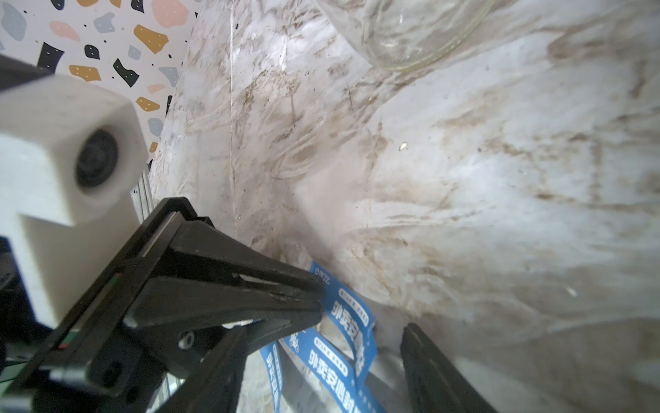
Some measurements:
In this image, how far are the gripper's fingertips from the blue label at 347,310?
0.024 metres
